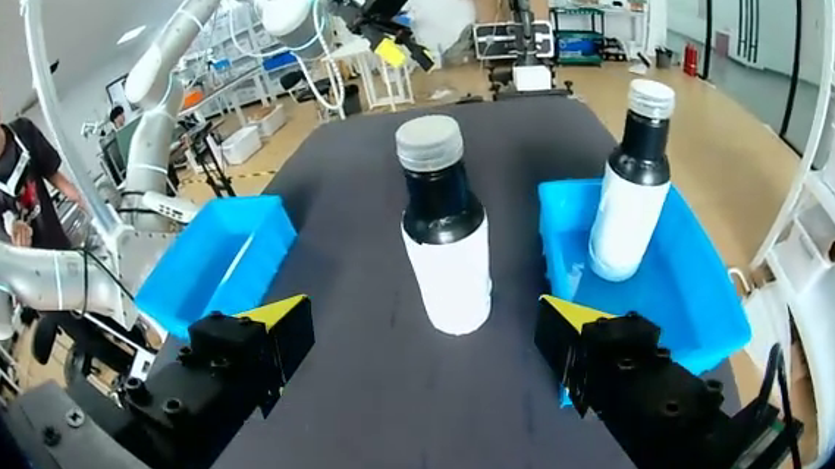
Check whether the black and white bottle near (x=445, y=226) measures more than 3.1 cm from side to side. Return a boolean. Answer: True
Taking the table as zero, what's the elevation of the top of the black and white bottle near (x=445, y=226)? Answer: 19.5 cm
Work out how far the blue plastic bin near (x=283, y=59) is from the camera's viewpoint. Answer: 372.4 cm
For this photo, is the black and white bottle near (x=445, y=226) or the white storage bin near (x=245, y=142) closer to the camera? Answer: The black and white bottle
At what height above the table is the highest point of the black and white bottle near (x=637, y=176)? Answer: 20.0 cm
